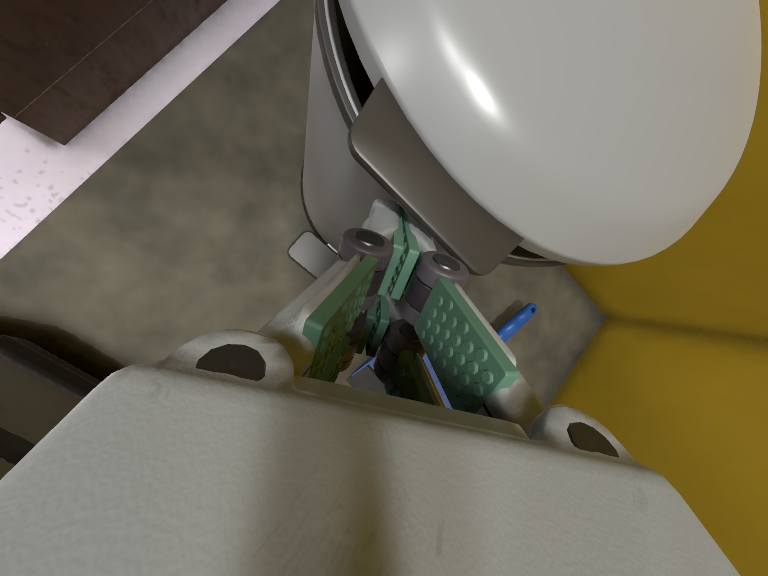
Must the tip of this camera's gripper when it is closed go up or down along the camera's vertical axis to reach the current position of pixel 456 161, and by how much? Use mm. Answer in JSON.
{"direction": "up", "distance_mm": 35}

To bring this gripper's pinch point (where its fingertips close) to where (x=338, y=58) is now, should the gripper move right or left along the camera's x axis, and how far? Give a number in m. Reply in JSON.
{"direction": "left", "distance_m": 0.019}

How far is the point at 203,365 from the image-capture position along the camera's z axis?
36 millimetres

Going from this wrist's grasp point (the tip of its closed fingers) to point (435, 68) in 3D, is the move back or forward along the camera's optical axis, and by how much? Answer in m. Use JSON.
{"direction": "back", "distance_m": 0.040}

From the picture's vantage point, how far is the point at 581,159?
0.325 ft

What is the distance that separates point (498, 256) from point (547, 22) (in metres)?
0.07

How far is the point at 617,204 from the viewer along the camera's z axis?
0.357 ft

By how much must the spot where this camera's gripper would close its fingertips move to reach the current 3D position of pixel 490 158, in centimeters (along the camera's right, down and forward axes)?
(3.6, -3.5, -3.2)

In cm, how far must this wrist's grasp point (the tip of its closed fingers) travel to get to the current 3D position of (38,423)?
36.3

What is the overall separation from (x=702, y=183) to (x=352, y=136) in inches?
5.97

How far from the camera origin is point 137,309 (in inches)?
15.71

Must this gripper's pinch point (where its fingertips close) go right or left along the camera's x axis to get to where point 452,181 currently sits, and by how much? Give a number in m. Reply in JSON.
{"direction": "right", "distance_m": 0.024}

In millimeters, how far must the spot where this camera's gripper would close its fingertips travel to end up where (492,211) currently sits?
50

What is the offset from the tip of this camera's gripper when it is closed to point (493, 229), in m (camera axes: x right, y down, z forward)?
(0.041, -0.013, -0.021)

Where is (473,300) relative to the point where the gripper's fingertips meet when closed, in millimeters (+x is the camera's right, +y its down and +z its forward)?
(171, 33, 424)

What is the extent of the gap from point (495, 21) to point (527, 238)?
0.07m

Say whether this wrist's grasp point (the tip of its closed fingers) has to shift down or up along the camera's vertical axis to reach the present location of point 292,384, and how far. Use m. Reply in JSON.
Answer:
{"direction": "down", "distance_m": 0.022}

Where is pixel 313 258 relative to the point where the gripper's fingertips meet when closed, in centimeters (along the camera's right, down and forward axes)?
(-10.2, -3.4, 29.1)

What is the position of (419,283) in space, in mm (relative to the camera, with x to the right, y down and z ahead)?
(11, -1, 88)

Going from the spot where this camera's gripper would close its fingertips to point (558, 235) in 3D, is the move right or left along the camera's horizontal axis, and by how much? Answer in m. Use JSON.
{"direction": "right", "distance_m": 0.068}
